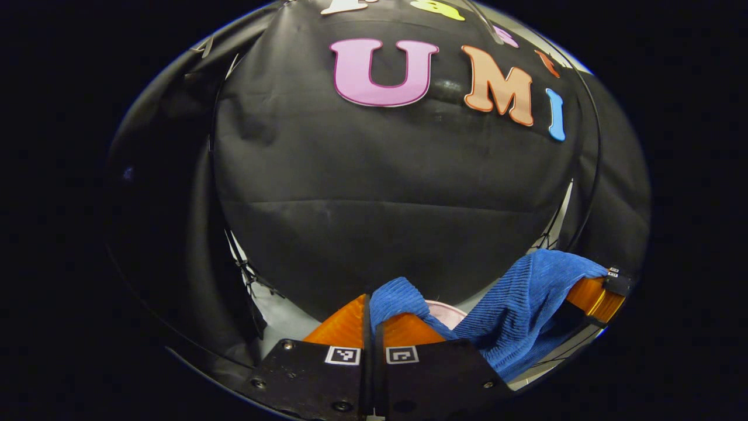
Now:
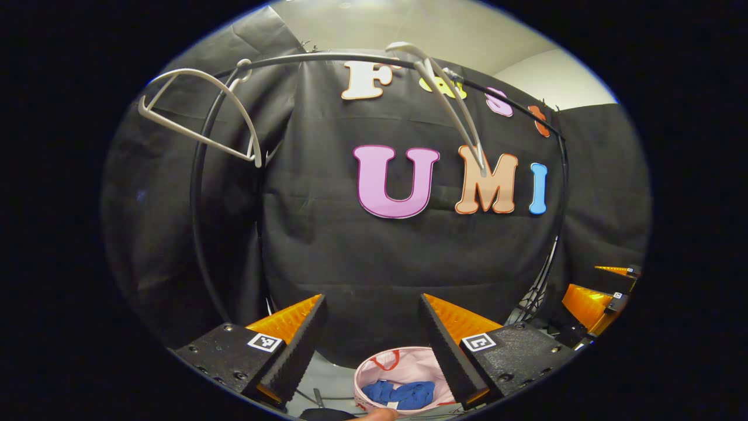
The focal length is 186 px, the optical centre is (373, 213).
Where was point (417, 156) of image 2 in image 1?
[410, 47]
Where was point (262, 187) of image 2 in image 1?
[218, 95]
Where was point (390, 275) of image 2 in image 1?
[379, 185]
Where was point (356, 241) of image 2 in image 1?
[331, 138]
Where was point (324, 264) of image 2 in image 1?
[288, 172]
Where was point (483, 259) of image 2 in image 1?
[501, 177]
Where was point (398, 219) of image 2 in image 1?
[388, 108]
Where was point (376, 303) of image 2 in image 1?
[362, 227]
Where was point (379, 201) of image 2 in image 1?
[362, 88]
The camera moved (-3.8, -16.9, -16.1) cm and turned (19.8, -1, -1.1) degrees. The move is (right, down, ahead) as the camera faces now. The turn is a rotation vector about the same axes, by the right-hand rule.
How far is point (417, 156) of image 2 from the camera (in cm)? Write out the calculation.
Same point in image 1: (410, 47)
Lens distortion: too large to triangulate
Depth by eye ≈ 62.0 cm
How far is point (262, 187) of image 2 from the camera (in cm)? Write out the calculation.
Same point in image 1: (218, 95)
Lens distortion: too large to triangulate
Depth by eye ≈ 55.7 cm
